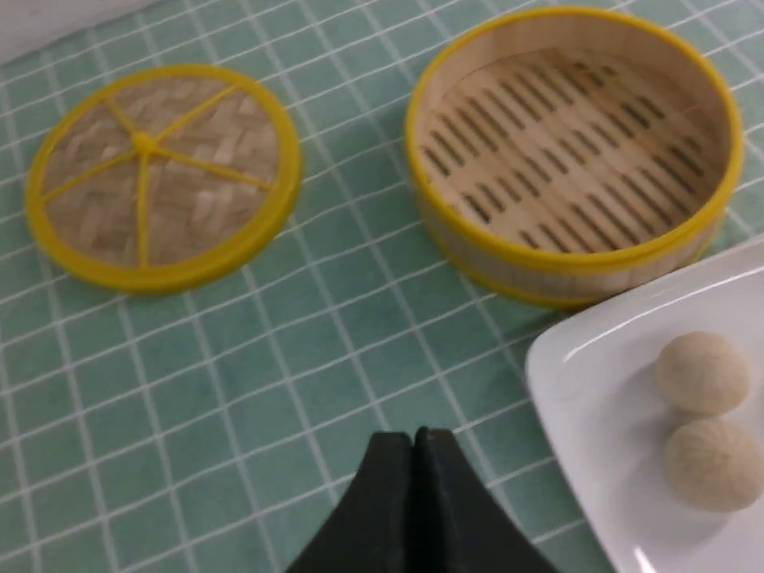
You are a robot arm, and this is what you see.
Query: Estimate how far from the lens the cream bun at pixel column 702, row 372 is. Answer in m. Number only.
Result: 0.42
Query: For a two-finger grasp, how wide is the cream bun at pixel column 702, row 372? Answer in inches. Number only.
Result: 2
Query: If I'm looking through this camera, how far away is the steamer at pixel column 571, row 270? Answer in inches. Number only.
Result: 17
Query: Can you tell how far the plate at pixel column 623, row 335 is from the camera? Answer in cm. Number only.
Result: 47
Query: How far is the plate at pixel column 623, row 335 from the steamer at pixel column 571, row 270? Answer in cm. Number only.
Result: 6
